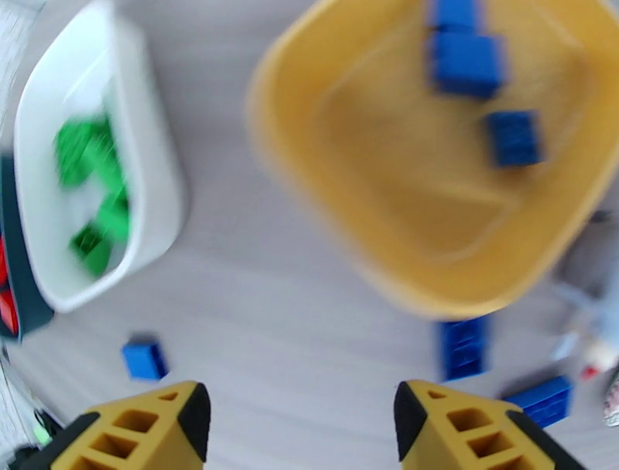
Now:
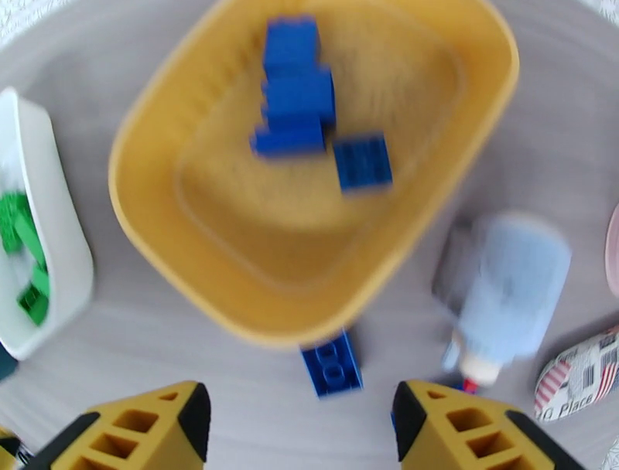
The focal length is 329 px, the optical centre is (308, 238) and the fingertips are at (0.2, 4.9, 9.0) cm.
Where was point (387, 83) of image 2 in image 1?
[531, 70]
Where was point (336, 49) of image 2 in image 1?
[492, 26]
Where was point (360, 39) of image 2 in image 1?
[510, 23]
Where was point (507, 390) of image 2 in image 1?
[589, 389]
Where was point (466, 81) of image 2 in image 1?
[596, 86]
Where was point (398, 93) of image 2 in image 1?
[542, 82]
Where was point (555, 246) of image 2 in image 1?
out of view
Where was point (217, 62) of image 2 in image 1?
[388, 5]
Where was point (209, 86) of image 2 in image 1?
[372, 25]
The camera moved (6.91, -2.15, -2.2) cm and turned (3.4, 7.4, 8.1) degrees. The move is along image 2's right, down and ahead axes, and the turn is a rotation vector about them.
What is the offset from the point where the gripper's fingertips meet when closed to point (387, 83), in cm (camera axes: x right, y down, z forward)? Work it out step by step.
Same point in image 1: (531, 70)
Lens distortion: too large to triangulate
Estimated depth ≈ 19.3 cm
Right of the camera ≈ 5.2 cm
Down from the camera ≈ -10.2 cm
Offset = (right, down, depth) − fingertips = (5.2, -10.2, 19.3) − (0.2, 4.9, 9.0) = (5.0, -15.1, 10.3) cm
Would the fingertips close on that exact spot? no
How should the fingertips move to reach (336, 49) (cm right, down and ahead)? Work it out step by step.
Same point in image 1: (492, 26)
Lens distortion: too large to triangulate
Estimated depth ≈ 19.6 cm
Right of the camera ≈ 1.9 cm
Down from the camera ≈ -13.0 cm
Offset = (right, down, depth) − fingertips = (1.9, -13.0, 19.6) − (0.2, 4.9, 9.0) = (1.7, -17.9, 10.6) cm
Would the fingertips close on that exact spot? no
